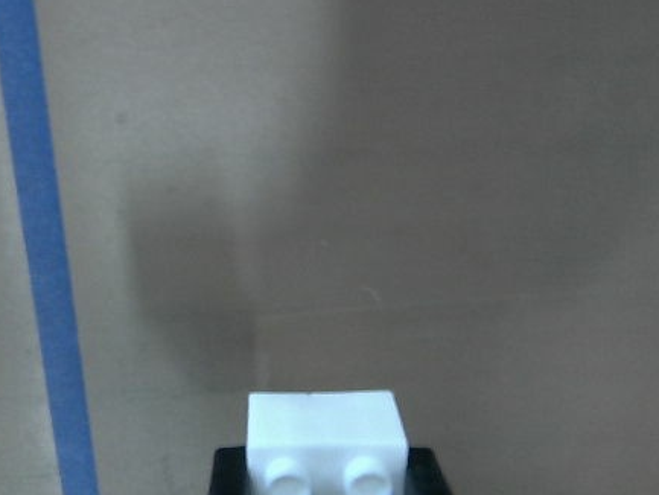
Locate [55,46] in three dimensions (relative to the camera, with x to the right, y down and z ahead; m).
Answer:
(-0.063, -0.046, 0.156)

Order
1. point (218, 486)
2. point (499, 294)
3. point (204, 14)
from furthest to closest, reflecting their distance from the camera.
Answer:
point (499, 294) → point (204, 14) → point (218, 486)

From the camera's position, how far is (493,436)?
197 millimetres

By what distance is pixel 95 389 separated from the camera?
0.607ft

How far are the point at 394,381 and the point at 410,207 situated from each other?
0.156 ft

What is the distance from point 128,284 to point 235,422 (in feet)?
0.157

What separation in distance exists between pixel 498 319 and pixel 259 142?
76 mm

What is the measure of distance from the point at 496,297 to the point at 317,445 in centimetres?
7.0

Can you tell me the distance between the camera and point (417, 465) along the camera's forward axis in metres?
0.140

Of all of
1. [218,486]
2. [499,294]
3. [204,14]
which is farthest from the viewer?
[499,294]

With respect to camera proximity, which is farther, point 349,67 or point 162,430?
point 162,430

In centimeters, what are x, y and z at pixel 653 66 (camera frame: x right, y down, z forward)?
(7.4, -4.2, 16.7)

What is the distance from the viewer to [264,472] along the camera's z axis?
134 millimetres

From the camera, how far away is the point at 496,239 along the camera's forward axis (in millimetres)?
179

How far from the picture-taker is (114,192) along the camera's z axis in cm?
16.8

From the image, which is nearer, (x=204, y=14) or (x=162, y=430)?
(x=204, y=14)

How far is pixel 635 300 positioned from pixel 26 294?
0.155 m

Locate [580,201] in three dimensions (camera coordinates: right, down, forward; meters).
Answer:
(0.061, -0.011, 0.177)

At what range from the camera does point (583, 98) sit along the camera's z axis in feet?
0.553

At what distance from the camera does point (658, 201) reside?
17.8 cm

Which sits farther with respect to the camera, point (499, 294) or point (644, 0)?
point (499, 294)

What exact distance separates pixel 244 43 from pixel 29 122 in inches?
2.13

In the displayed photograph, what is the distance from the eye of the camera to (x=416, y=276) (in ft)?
0.592
